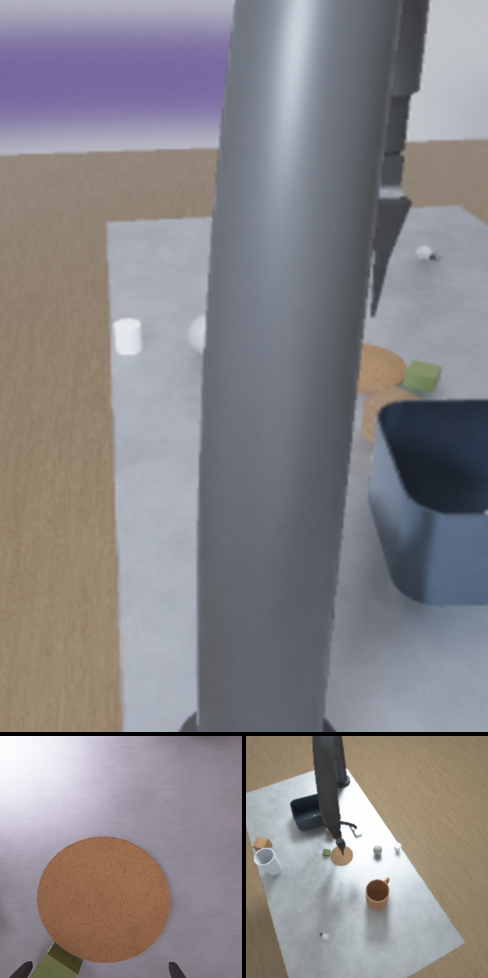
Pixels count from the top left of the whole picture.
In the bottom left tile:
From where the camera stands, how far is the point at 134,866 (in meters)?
0.154

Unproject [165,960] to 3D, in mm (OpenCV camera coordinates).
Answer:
(36, 84, 171)

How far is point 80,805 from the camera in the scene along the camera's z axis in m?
0.152

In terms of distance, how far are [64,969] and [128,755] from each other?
15.9cm

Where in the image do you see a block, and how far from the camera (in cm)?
[57,964], 15.9 cm

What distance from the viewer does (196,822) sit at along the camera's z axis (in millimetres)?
150

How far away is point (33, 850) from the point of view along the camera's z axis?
0.525 feet

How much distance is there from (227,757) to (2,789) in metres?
0.156

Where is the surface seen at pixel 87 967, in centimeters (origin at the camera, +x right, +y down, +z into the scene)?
(-2.7, 9.1, 17.6)

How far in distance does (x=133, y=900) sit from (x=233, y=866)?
0.255 feet

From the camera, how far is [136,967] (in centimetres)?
17.4

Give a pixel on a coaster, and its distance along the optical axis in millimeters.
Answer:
[104, 899], 160 millimeters

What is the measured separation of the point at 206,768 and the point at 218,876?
7.6 cm

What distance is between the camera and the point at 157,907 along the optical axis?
159 mm

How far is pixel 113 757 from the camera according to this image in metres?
0.145

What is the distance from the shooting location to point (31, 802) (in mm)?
154
